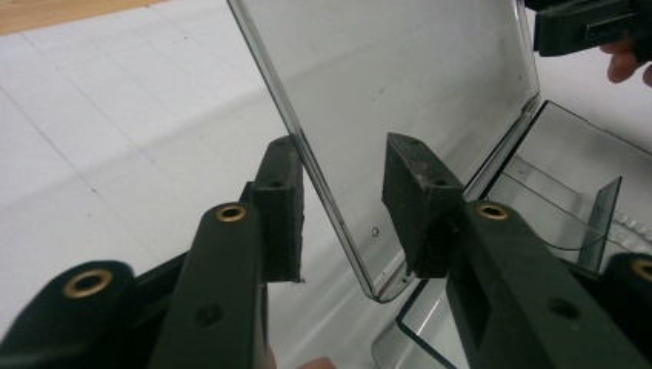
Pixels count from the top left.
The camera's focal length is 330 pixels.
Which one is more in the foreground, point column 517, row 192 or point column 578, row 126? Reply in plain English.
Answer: point column 517, row 192
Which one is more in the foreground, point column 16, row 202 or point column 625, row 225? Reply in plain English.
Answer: point column 16, row 202
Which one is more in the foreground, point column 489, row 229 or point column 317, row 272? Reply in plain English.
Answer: point column 489, row 229
